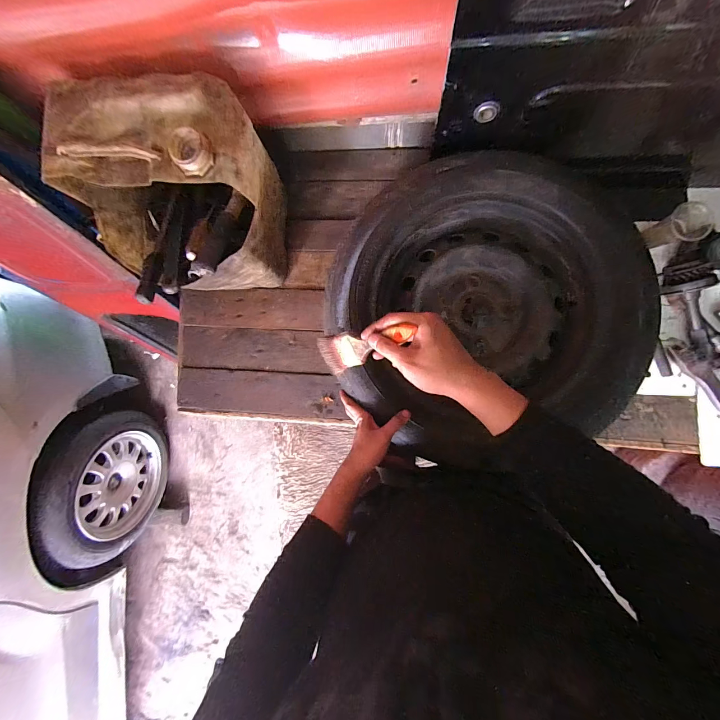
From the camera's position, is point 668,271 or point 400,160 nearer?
point 668,271

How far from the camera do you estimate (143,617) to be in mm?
1453

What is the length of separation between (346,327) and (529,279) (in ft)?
1.080

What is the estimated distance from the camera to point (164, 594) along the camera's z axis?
148.1cm

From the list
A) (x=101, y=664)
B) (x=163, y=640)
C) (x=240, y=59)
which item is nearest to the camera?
(x=240, y=59)

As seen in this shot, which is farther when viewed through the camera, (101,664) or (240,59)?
(101,664)

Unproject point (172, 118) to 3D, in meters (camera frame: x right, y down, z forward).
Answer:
(-0.274, -0.353, 0.462)

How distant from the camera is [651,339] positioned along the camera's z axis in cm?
49.4

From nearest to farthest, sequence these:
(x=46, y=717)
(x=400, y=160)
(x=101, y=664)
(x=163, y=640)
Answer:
(x=400, y=160), (x=46, y=717), (x=101, y=664), (x=163, y=640)

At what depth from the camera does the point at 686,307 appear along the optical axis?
24.30 inches

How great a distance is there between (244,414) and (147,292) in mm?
320

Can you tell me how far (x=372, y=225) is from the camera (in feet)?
1.764

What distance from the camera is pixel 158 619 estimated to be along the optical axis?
57.60 inches

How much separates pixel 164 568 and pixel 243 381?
4.444 feet

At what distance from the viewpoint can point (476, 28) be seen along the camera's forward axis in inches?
14.68

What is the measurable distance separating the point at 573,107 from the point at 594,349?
358mm

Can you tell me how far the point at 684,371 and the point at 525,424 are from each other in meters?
0.395

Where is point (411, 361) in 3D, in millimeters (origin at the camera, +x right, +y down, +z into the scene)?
(56, 2, 343)

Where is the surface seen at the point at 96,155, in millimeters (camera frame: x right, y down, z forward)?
(-383, -297, 460)

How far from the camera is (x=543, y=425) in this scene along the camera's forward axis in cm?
50.7

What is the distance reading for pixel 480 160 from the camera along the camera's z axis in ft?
1.725

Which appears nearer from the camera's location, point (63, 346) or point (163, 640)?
point (63, 346)

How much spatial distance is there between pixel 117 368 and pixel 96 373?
207 mm
